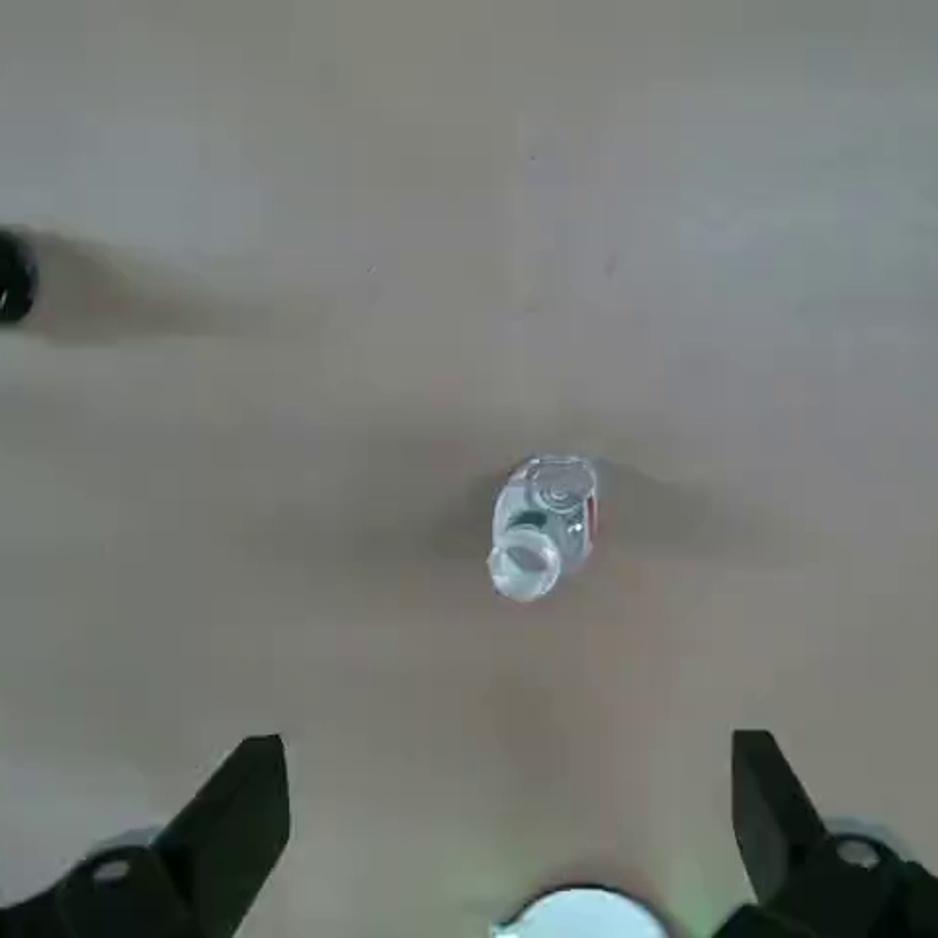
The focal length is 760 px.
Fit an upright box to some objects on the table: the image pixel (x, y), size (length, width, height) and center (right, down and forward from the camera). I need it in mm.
- clear plastic container: [546, 512]; [64, 59, 183]; [53, 32, 532] mm

